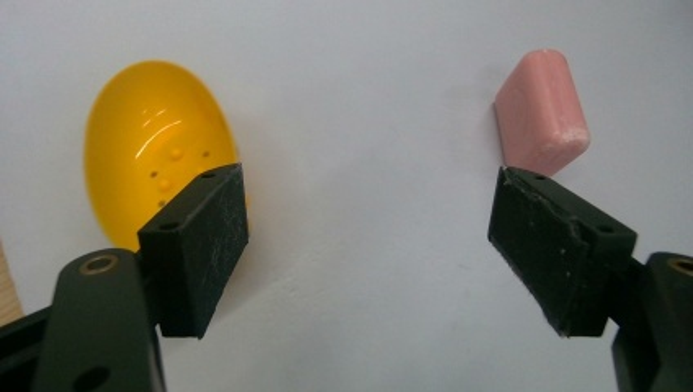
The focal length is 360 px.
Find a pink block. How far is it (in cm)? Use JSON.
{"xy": [541, 111], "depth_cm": 21.5}
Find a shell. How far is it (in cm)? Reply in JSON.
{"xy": [151, 142], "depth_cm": 21.0}
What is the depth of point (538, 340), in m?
0.208
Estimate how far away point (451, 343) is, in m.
0.203
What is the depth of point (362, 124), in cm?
26.1
